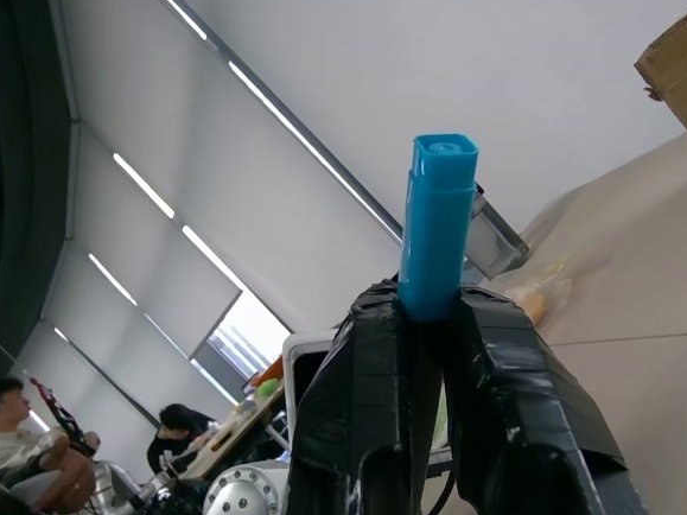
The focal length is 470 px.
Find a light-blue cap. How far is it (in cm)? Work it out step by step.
Position in the image: (437, 220)
Endpoints: (429, 320), (446, 134)
Size in pixels = √((446 - 429)² + (320 - 134)²) = 187 px
Real size ≈ 3.2 cm
Depth = focal length × real size / size in pixels = 470 × 3.2 / 187 = 8.0 cm
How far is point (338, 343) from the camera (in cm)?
7.4
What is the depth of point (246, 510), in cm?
28.1
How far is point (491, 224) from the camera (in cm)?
70.6
